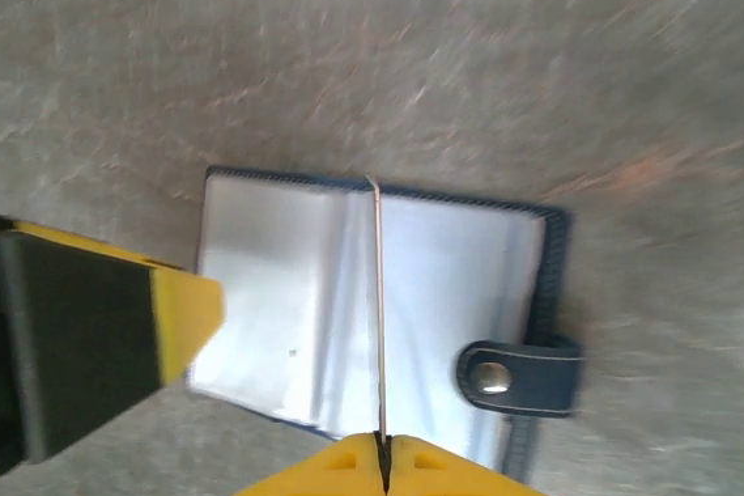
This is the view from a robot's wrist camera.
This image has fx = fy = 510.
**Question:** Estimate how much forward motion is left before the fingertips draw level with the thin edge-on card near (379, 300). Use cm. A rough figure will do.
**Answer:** 9 cm

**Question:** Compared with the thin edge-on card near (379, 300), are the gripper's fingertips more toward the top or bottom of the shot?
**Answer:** bottom

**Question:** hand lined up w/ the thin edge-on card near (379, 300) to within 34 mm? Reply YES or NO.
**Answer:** YES

